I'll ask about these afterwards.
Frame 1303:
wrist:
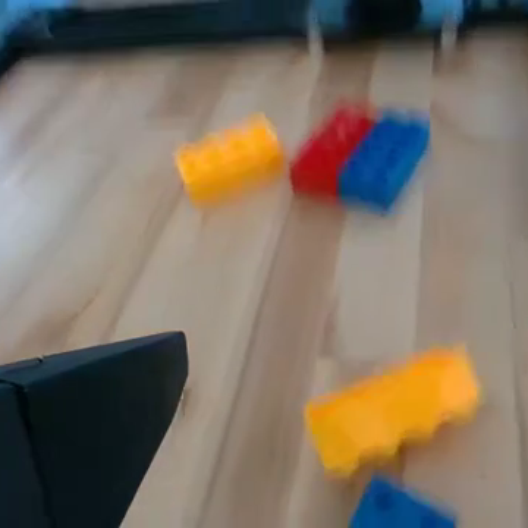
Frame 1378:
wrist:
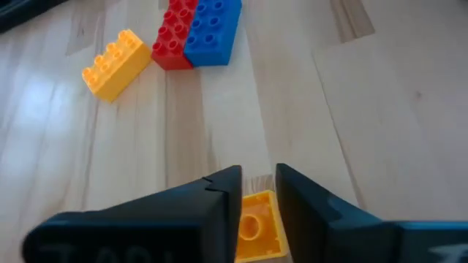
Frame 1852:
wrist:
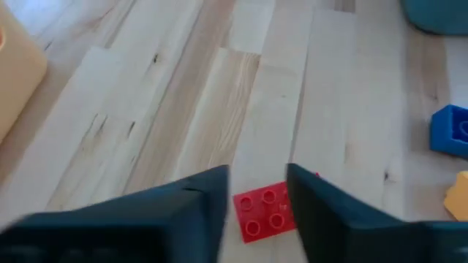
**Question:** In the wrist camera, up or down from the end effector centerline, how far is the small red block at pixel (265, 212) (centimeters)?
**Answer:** 4.7 cm down

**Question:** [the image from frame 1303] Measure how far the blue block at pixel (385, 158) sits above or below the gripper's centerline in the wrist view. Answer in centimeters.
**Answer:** 2.1 cm up

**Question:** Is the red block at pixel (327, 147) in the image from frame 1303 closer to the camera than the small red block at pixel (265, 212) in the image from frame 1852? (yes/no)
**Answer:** no

